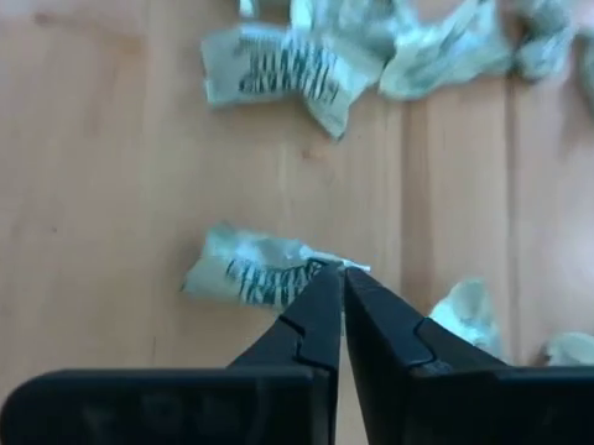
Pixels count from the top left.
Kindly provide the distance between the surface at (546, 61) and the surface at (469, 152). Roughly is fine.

approx. 44 mm

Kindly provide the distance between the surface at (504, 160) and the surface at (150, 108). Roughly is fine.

approx. 127 mm

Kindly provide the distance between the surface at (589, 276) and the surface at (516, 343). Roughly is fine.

approx. 41 mm

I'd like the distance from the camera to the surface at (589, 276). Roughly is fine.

approx. 150 mm

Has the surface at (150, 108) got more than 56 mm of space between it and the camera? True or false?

true

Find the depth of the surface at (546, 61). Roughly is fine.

approx. 144 mm

